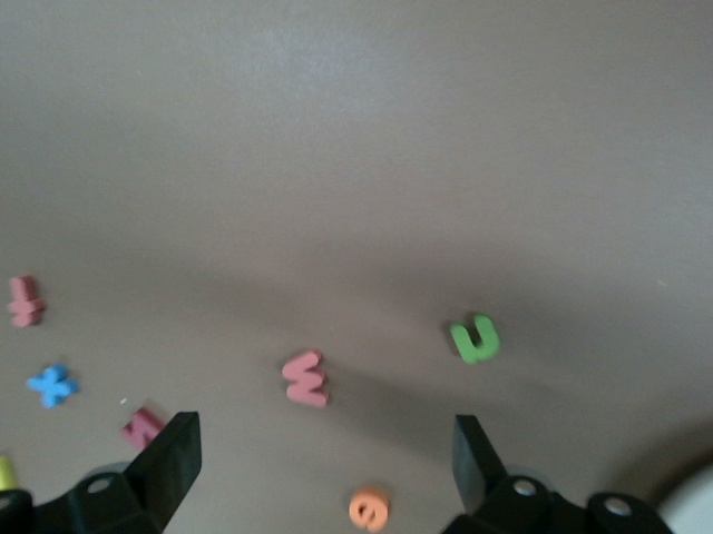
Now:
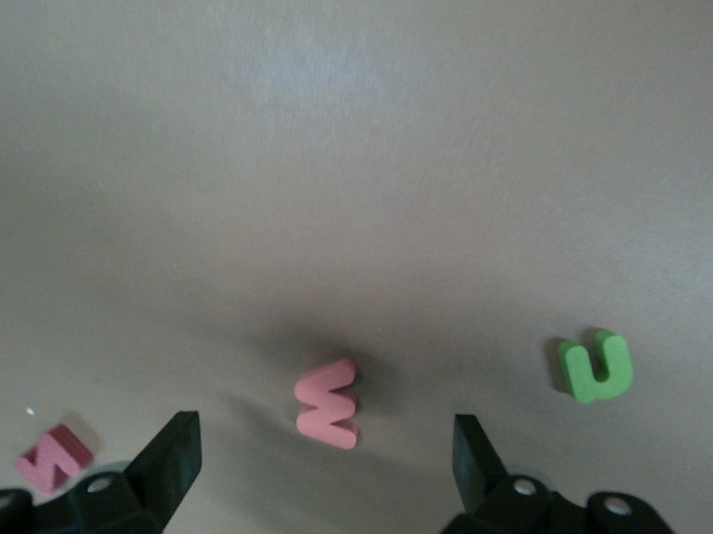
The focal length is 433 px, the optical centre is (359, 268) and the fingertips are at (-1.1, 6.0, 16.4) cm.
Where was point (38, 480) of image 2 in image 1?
[134, 444]
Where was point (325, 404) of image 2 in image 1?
[303, 379]
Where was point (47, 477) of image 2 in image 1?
[139, 442]
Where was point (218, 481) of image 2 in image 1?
[244, 435]
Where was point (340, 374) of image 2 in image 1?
[309, 359]
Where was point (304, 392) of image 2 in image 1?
[288, 372]
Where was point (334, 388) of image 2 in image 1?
[307, 368]
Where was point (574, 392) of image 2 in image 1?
[461, 356]
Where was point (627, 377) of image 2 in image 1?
[495, 344]
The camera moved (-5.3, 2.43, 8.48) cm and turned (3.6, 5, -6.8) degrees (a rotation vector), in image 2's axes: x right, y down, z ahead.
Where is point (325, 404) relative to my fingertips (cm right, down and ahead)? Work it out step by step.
Match in image 1: (303, 379)
Lens distortion: small
With the camera's turn undone = (303, 379) rotated by (-3.6, -5, 6.8) degrees = (248, 401)
Disparity in x = 248 - 325 = -77 px
Pixels from centre = 248 - 359 = -111 px
Depth = (focal length · move right - pixels from centre · move ahead) / disparity = (433 · (-5.3) - (-111) · 8.48) / (-77) = (-2294.9 - (-941.28)) / (-77) = -1353.62 / (-77) = 17.6 cm
Right of the camera = (x - centre x) · depth / focal length = (325 - 359) · 17.6 / 433 = -1.4 cm
Down from the camera = (y - centre y) · depth / focal length = (404 - 268) · 17.6 / 433 = 5.5 cm
Offset = (right, down, depth) - fingertips = (-1.4, 5.5, 17.6) - (-1.1, 6.0, 16.4) = (-0.3, -0.5, 1.2) cm
Between the fingers? maybe
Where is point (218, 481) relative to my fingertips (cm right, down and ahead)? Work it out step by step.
Match in image 1: (244, 435)
Lens distortion: small
With the camera's turn undone = (244, 435) rotated by (-3.6, -5, 6.8) degrees = (177, 455)
Disparity in x = 177 - 218 = -41 px
Pixels from centre = 177 - 359 = -182 px
Depth = (focal length · move right - pixels from centre · move ahead) / disparity = (433 · (-5.3) - (-182) · 8.48) / (-41) = (-2294.9 - (-1543.36)) / (-41) = -751.54 / (-41) = 18.3 cm
Right of the camera = (x - centre x) · depth / focal length = (218 - 359) · 18.3 / 433 = -6.0 cm
Down from the camera = (y - centre y) · depth / focal length = (481 - 268) · 18.3 / 433 = 9.0 cm
Offset = (right, down, depth) - fingertips = (-6.0, 9.0, 18.3) - (-1.1, 6.0, 16.4) = (-4.9, 3.0, 1.9) cm
Between the fingers? no
